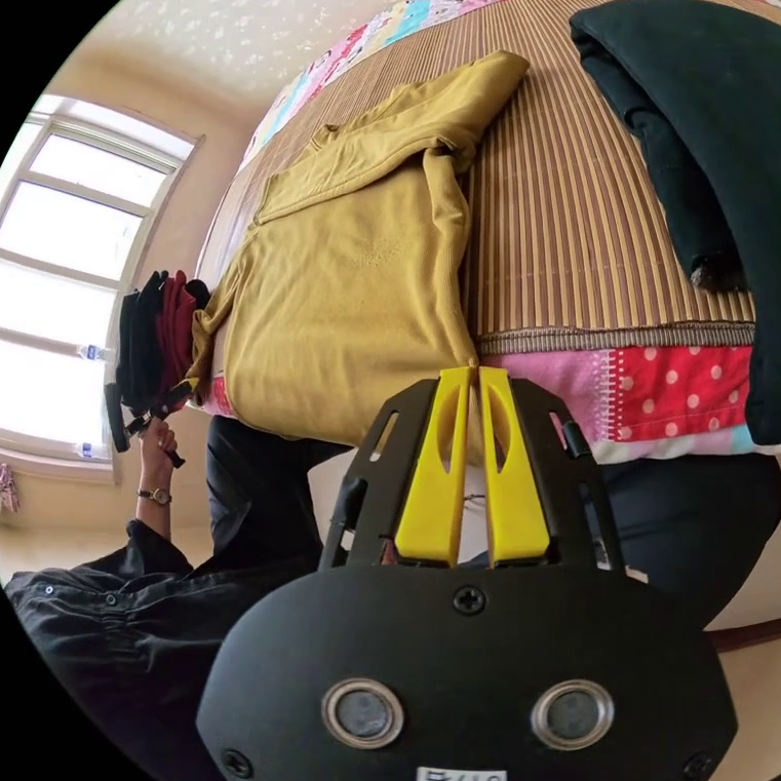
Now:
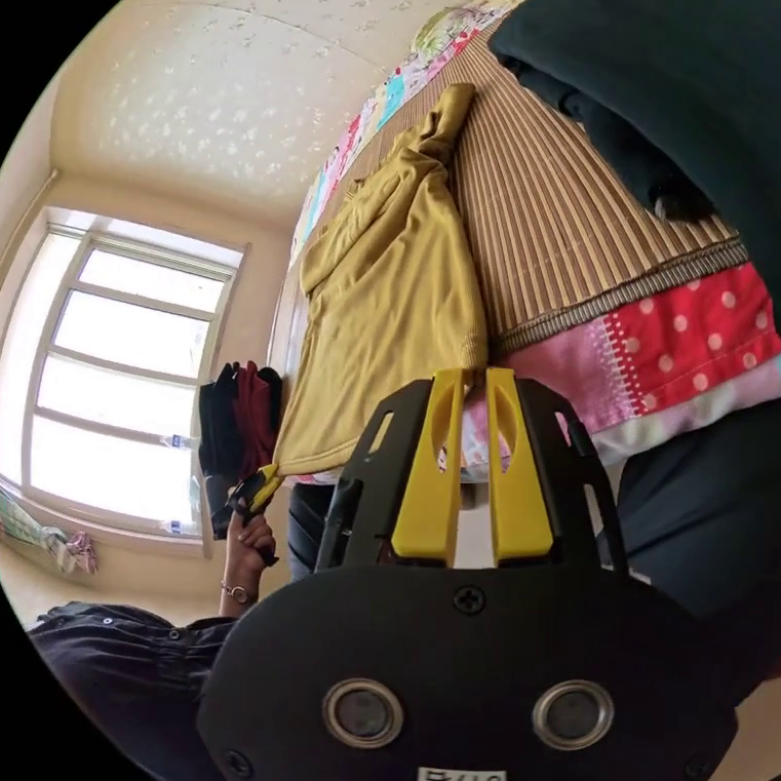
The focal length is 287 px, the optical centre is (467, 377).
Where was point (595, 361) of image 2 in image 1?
[590, 386]
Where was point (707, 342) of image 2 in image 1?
[687, 399]
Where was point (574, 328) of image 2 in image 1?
[580, 352]
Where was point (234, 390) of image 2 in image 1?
[159, 303]
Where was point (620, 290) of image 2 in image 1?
[634, 333]
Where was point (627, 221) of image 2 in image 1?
[657, 267]
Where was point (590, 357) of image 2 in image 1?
[586, 381]
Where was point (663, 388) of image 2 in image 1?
[640, 425]
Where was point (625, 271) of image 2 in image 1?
[643, 316]
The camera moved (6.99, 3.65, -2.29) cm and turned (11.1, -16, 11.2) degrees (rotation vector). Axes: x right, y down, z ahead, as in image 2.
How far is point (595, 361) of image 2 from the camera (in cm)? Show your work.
In image 1: (590, 386)
Lens distortion: too large to triangulate
Estimated depth: about 22.1 cm
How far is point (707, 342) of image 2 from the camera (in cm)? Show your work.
In image 1: (687, 399)
Lens distortion: too large to triangulate
Estimated depth: about 16.7 cm
